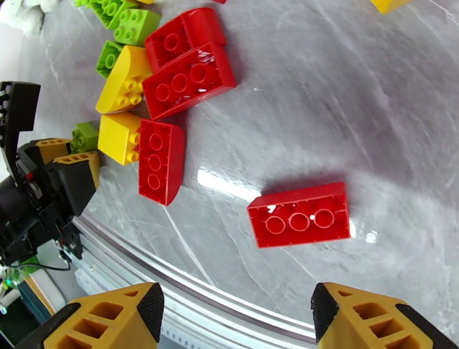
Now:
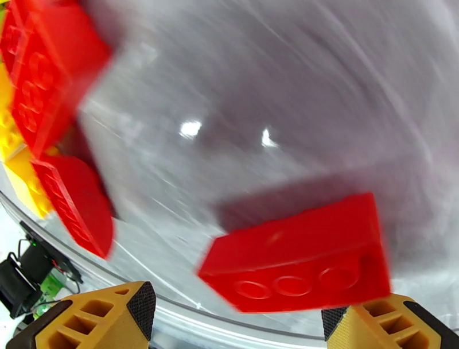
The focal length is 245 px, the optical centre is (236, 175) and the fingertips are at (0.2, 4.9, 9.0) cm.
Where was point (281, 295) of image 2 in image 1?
[291, 230]
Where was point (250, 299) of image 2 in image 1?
[271, 233]
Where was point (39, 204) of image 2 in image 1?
[128, 154]
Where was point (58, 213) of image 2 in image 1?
[140, 165]
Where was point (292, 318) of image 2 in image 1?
[279, 290]
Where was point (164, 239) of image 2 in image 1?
[213, 201]
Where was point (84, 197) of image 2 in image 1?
[175, 155]
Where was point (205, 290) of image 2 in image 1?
[222, 255]
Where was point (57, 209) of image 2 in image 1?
[141, 161]
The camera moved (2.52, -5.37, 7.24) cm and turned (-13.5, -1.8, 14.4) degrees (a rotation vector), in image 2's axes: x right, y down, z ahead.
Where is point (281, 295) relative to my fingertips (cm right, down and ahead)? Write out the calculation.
Same point in image 1: (291, 230)
Lens distortion: small
With the camera's turn undone = (291, 230) rotated by (13.5, 1.8, -14.4) degrees = (303, 156)
Shift in y = 156 − 295 = -139 px
Pixels from centre = 156 − 175 = -19 px
Depth = (focal length × move down − pixels from centre × move ahead) ÷ shift = (245 × (-5.37) − (-19) × 7.24) ÷ (-139) = (-1315.65 − (-137.56)) ÷ (-139) = -1178.09 ÷ (-139) = 8.5 cm
Right of the camera ≈ 1.7 cm
Down from the camera ≈ 4.7 cm
From the fingertips = (right, down, depth) − fingertips = (1.7, 4.7, 8.5) − (0.2, 4.9, 9.0) = (1.5, -0.2, -0.5) cm
Between the fingers? yes
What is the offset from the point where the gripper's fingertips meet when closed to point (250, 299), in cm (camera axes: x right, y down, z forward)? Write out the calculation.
Same point in image 1: (271, 233)
Lens distortion: too large to triangulate
Estimated depth ≈ 8.3 cm
Right of the camera ≈ 0.5 cm
Down from the camera ≈ 4.7 cm
From the fingertips = (right, down, depth) − fingertips = (0.5, 4.7, 8.3) − (0.2, 4.9, 9.0) = (0.3, -0.2, -0.7) cm
Between the fingers? yes
